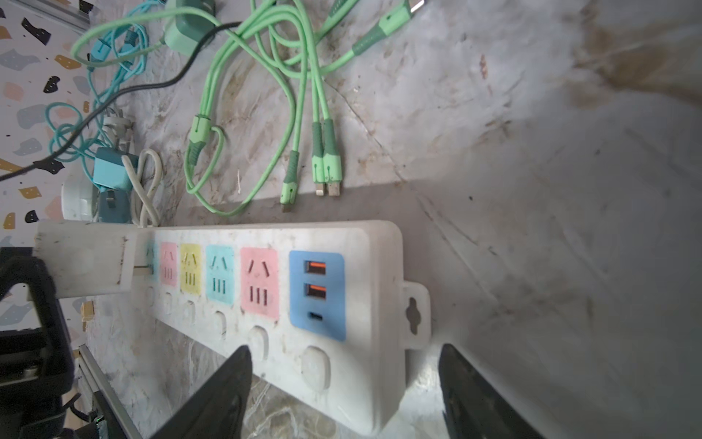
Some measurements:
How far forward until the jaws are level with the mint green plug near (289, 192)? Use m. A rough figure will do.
0.08 m along the approach axis.

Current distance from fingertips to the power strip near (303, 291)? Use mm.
Something like 30 mm.

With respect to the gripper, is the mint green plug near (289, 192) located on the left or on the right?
Should be left.

